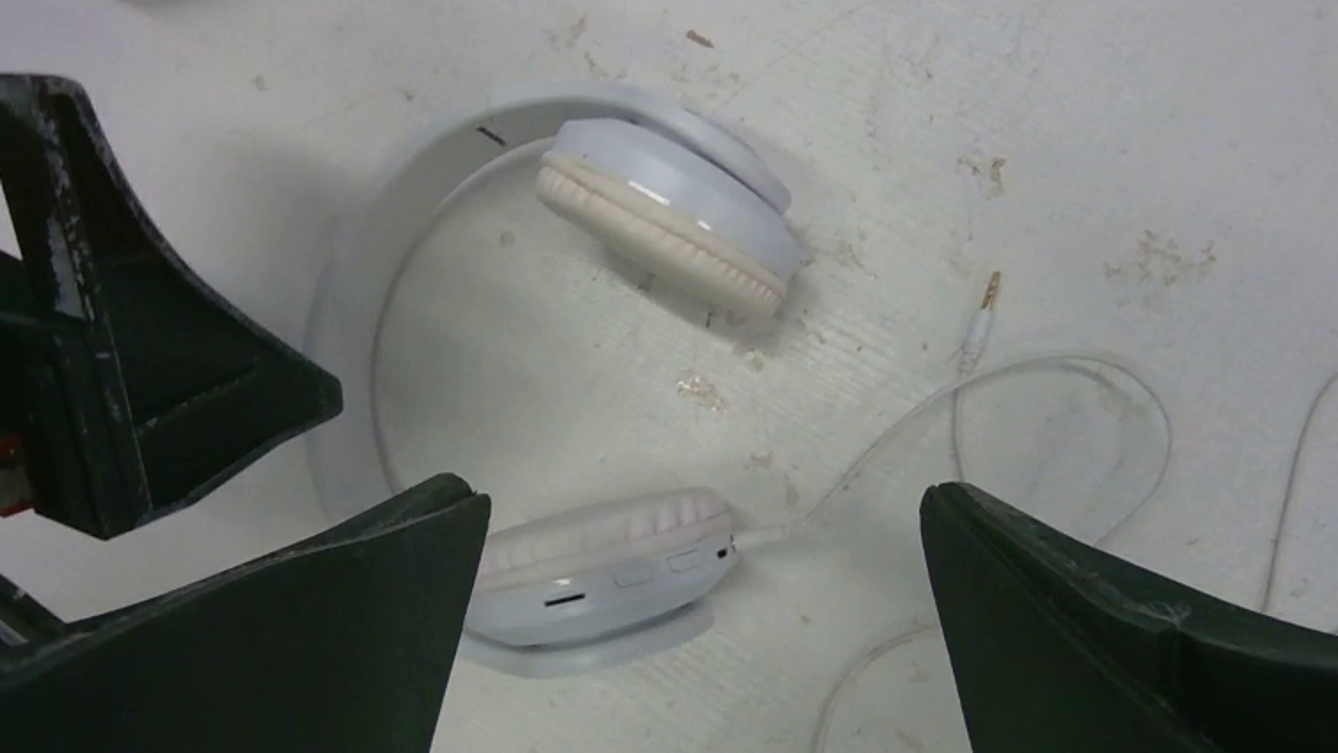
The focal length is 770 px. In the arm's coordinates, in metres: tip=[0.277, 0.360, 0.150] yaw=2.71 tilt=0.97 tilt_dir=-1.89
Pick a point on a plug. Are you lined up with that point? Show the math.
Plug: pixel (987, 297)
Spot straight below the gripper: (765, 479)
Error right in the picture ≈ 0.081 m
Error up in the picture ≈ 0.066 m
Picture right, in the arm's axes = (cos(yaw), sin(yaw)) = (cos(2.71), sin(2.71)) = (-0.908, 0.418)
Picture up, in the arm's axes = (-sin(yaw), cos(yaw)) = (-0.418, -0.908)
Move = error right × picture right + error up × picture up = 0.081 × (-0.908, 0.418) + 0.066 × (-0.418, -0.908) = (-0.101, -0.026) m
New position = tip + move = (0.277, 0.360) + (-0.101, -0.026) = (0.176, 0.334) m
Length of the move = √((-0.101)² + (-0.026)²) = 0.104 m
Lined up (within 0.02 m)? 0.104 ≥ 0.02, so no
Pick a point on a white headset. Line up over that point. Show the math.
White headset: pixel (669, 222)
Spot straight below the gripper: (765, 479)
Error right in the picture ≈ -0.020 m
Error up in the picture ≈ 0.075 m
Picture right, in the arm's axes = (cos(yaw), sin(yaw)) = (cos(2.71), sin(2.71)) = (-0.908, 0.418)
Picture up, in the arm's axes = (-sin(yaw), cos(yaw)) = (-0.418, -0.908)
Move = error right × picture right + error up × picture up = -0.020 × (-0.908, 0.418) + 0.075 × (-0.418, -0.908) = (-0.013, -0.076) m
New position = tip + move = (0.277, 0.360) + (-0.013, -0.076) = (0.264, 0.284) m
Length of the move = √((-0.013)² + (-0.076)²) = 0.077 m
Lined up before the move (within 0.02 m)? 0.077 ≥ 0.02, so no
